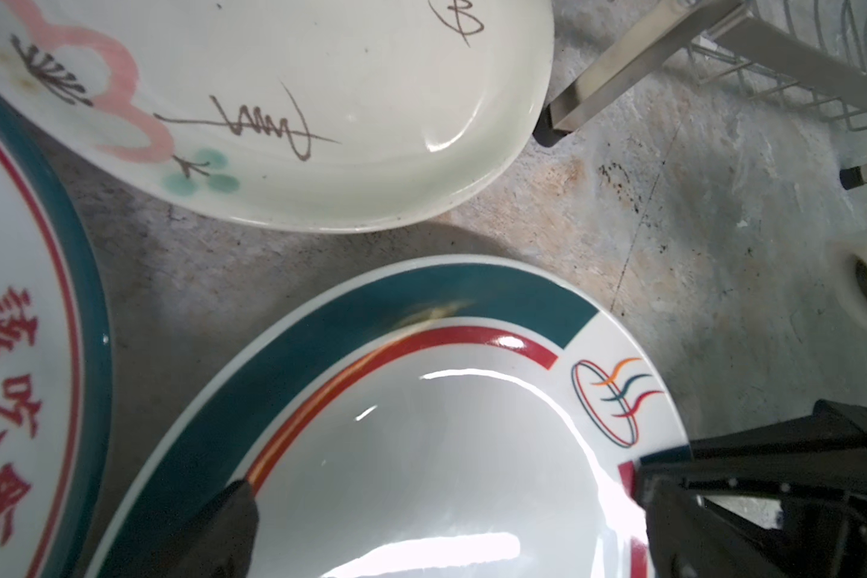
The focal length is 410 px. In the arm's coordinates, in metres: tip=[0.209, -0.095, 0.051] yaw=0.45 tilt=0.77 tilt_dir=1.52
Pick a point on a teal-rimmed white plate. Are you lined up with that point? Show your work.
Teal-rimmed white plate: pixel (437, 421)
Spot straight below the gripper: (389, 455)
Offset right in the picture ≈ 0.016 m
Offset up in the picture ≈ 0.009 m
Picture right, in the arm's axes = (cos(yaw), sin(yaw)) = (cos(0.45), sin(0.45)) = (0.900, 0.435)
Picture up, in the arm's axes = (-sin(yaw), cos(yaw)) = (-0.435, 0.900)
Move = offset right × picture right + offset up × picture up = 0.016 × (0.900, 0.435) + 0.009 × (-0.435, 0.900) = (0.010, 0.015) m
Goal = tip + move = (0.209, -0.095) + (0.010, 0.015) = (0.219, -0.080) m
Distance to move = √(0.010² + 0.015²) = 0.018 m
Lined up (within 0.02 m)? 0.018 < 0.02, so yes
